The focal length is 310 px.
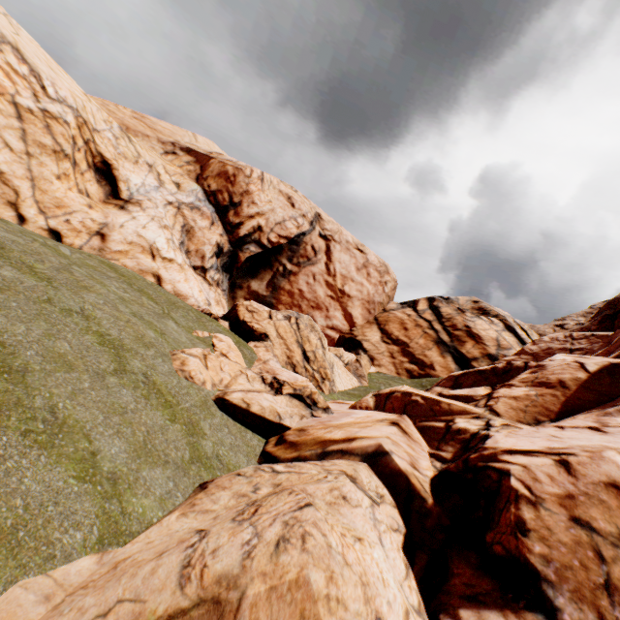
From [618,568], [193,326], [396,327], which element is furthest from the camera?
[396,327]

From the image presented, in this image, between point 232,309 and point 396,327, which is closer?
point 232,309

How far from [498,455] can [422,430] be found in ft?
16.8

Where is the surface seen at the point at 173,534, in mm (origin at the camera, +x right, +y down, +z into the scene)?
(-2593, 4273, 5906)

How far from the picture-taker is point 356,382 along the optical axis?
2622 centimetres

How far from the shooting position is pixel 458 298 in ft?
147

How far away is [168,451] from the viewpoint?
834 cm

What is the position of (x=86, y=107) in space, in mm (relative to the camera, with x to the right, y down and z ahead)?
(-14508, -13186, 20141)

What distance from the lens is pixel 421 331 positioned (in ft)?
116

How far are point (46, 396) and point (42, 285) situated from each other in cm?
529

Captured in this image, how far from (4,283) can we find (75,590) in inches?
363

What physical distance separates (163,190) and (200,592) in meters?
27.7

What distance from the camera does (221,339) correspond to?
1744 cm

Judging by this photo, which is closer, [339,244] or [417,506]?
[417,506]

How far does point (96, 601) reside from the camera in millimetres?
4289

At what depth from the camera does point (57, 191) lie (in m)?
18.3

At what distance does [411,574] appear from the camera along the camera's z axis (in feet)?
20.1

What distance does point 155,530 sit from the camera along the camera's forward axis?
6.25 meters

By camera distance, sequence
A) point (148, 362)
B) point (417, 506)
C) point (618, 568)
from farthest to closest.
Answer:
1. point (148, 362)
2. point (417, 506)
3. point (618, 568)

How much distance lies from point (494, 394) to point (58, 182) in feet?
85.9

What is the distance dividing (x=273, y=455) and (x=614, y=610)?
27.3ft

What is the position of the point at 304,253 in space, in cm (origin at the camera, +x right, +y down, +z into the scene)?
(-61, -647, 3541)

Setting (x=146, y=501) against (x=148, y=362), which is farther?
(x=148, y=362)
